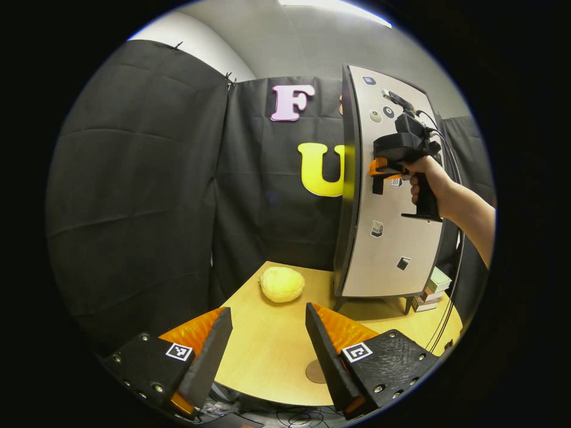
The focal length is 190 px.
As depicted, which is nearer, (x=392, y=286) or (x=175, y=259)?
(x=392, y=286)

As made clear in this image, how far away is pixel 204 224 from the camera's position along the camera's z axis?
1.19m

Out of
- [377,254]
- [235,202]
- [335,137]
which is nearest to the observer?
[377,254]

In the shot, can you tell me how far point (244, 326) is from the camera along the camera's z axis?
48.4 centimetres

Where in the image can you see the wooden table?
(269, 368)

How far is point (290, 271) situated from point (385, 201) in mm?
458

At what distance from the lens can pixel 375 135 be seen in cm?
44.4

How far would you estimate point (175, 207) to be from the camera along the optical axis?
0.96 metres

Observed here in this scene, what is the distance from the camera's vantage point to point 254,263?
122.7 cm

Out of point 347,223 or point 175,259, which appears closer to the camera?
point 347,223

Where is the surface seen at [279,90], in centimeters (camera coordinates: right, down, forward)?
(-1.9, -94.8, 101.8)

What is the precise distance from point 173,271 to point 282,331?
2.732ft

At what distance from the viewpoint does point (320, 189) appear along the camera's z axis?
0.98 m

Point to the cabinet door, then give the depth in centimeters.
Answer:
(391, 238), 48.9 centimeters

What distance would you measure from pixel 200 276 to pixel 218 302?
37.4cm

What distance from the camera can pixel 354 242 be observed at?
503 millimetres

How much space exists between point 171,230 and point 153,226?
0.13 meters

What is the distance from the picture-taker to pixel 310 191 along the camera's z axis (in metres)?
1.01

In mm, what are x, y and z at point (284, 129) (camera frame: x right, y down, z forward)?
(1, -574, 1038)

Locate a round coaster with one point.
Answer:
[315,371]
